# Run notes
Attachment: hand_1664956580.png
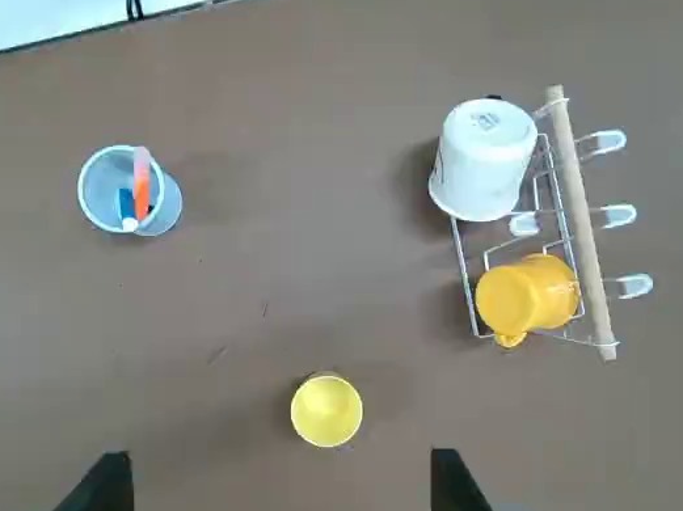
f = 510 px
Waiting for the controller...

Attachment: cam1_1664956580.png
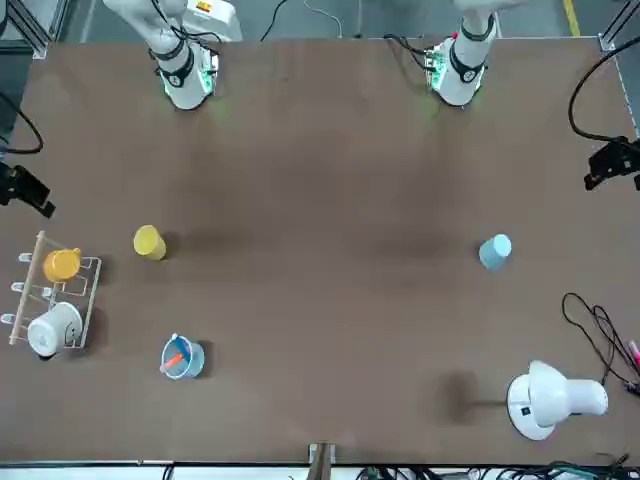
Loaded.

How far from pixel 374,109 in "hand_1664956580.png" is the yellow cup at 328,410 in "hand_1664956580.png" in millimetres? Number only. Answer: 363
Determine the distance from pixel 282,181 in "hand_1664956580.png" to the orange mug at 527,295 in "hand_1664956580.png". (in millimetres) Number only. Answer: 310
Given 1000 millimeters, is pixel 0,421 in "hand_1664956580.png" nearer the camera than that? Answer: Yep
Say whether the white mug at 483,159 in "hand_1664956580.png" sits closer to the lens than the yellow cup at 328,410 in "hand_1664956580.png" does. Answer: Yep
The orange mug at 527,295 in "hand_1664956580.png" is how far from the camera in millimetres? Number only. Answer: 467
